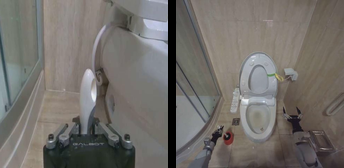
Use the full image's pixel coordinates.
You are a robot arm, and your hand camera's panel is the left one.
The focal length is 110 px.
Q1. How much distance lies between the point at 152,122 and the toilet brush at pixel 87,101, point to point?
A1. about 285 mm

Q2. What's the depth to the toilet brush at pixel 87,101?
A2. about 161 mm

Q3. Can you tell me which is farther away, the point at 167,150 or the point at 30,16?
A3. the point at 30,16

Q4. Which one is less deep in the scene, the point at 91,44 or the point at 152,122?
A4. the point at 152,122

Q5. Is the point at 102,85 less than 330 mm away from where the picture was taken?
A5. no

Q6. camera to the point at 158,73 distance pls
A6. about 307 mm

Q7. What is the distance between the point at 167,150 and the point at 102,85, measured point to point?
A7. about 505 mm

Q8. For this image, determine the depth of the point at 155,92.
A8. about 320 mm

